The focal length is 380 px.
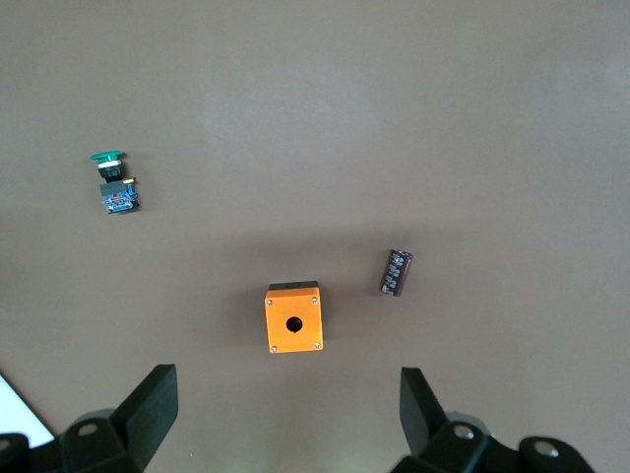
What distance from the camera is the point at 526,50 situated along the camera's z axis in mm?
505

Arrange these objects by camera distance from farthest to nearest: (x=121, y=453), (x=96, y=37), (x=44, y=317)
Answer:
(x=44, y=317) → (x=96, y=37) → (x=121, y=453)

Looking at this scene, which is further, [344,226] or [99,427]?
[344,226]

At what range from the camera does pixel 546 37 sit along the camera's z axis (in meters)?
0.502

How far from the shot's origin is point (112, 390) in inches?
22.99

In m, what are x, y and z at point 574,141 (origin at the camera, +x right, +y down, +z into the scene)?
(0.361, -0.136, 0.531)

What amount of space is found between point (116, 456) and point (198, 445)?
0.599 metres

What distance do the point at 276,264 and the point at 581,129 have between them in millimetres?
470

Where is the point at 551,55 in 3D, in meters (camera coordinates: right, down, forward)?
(0.315, -0.245, 0.507)

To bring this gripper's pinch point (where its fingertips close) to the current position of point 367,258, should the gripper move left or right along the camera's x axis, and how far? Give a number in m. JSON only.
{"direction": "right", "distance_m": 0.084}

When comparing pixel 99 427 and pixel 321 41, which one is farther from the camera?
pixel 321 41

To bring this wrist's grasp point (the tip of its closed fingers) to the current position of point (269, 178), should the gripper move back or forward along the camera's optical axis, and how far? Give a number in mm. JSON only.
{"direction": "forward", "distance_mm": 363}

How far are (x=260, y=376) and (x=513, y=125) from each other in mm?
520

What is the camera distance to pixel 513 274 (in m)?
0.568

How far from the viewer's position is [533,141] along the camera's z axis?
529 mm

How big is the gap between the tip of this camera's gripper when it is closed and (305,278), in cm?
39.4

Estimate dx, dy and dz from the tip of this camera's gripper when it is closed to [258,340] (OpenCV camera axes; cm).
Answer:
(-7.8, 9.5, 41.1)

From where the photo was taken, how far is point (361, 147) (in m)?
0.523

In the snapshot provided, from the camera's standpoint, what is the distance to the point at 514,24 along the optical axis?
0.498 metres

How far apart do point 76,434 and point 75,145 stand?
0.512m

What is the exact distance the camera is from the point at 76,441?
103 millimetres

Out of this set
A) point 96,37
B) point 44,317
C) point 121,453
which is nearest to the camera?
point 121,453

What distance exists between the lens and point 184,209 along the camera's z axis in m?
0.532

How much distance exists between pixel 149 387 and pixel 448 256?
19.56 inches

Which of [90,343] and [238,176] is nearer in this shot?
[238,176]

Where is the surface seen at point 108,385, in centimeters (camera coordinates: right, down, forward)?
(-32.2, 22.8, 58.2)

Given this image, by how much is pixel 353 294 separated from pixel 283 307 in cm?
11.9
